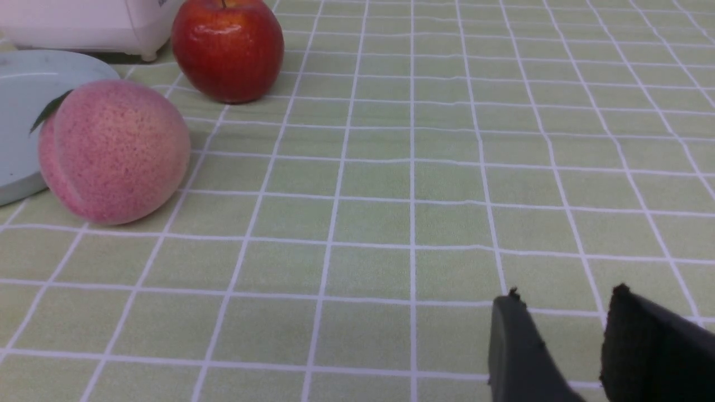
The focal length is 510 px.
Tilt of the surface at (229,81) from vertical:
15 degrees
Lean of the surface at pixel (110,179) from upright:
18 degrees
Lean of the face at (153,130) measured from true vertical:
32 degrees
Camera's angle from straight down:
48 degrees
